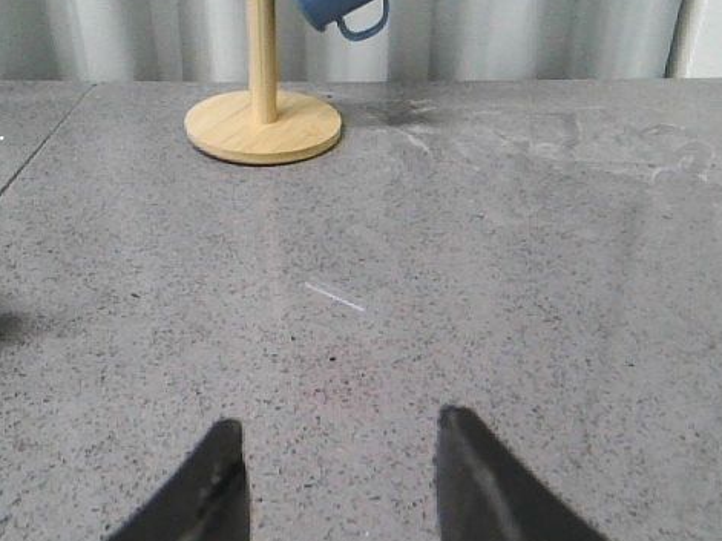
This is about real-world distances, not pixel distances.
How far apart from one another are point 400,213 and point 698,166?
0.776 ft

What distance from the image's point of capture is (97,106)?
661mm

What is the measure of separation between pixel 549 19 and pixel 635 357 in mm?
462

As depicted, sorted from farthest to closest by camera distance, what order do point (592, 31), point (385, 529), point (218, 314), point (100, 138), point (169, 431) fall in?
point (592, 31) > point (100, 138) > point (218, 314) > point (169, 431) > point (385, 529)

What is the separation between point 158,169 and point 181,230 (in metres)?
0.097

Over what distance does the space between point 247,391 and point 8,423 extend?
10.7 cm

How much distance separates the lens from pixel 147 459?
32.1 cm

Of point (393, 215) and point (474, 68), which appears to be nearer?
point (393, 215)

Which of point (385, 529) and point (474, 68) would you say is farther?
point (474, 68)

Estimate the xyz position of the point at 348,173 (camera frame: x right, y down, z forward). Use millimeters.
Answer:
(-9, -71, 556)

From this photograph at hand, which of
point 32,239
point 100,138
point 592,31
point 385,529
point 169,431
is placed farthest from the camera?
point 592,31

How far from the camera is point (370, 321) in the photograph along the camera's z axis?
1.331 feet

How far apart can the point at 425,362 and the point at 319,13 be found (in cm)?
28.3

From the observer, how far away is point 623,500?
30.9 cm

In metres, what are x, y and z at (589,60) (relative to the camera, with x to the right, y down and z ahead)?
(0.230, -0.212, 0.772)

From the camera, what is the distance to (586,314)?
0.415m

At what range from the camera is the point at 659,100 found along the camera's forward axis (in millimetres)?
689

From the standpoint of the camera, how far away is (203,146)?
0.572 m

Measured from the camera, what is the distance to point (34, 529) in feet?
0.951

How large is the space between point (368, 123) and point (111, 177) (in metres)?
0.218

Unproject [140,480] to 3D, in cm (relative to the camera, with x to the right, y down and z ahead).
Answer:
(-9.1, 8.7, 31.1)

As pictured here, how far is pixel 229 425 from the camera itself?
0.106 meters

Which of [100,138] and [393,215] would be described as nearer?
[393,215]
